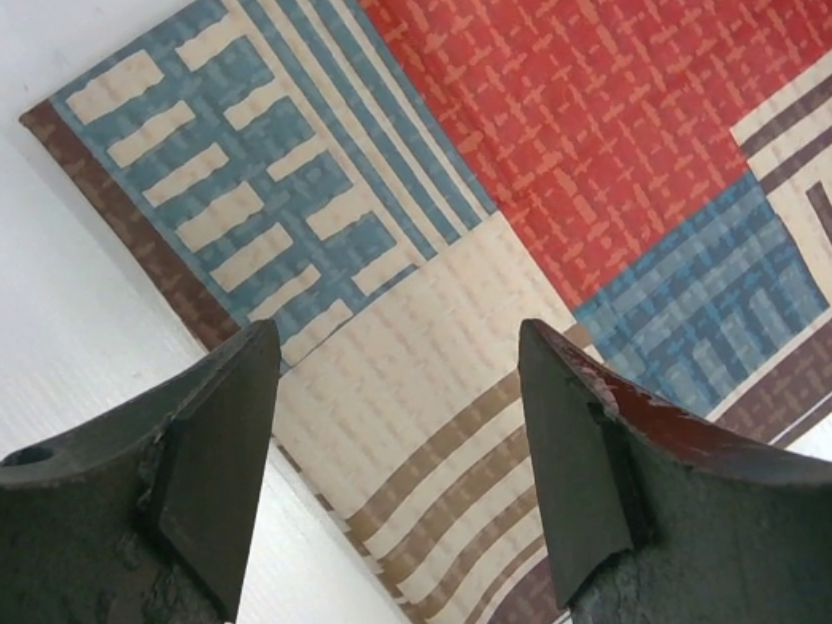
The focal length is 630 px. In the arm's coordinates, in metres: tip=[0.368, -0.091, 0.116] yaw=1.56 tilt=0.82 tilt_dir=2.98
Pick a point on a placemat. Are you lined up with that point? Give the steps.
Placemat: pixel (584, 102)
Spot straight below the gripper: (344, 297)
Offset right in the picture ≈ 0.099 m
Offset up in the picture ≈ 0.076 m
Picture right, in the arm's axes = (cos(yaw), sin(yaw)) = (cos(1.56), sin(1.56)) = (0.011, 1.000)
Picture up, in the arm's axes = (-sin(yaw), cos(yaw)) = (-1.000, 0.011)
Move = offset right × picture right + offset up × picture up = 0.099 × (0.011, 1.000) + 0.076 × (-1.000, 0.011) = (-0.075, 0.100) m
Goal = tip + move = (0.368, -0.091) + (-0.075, 0.100) = (0.293, 0.009) m
Length of the move = √((-0.075)² + 0.100²) = 0.125 m
Lined up (within 0.02 m)? 0.125 ≥ 0.02, so no
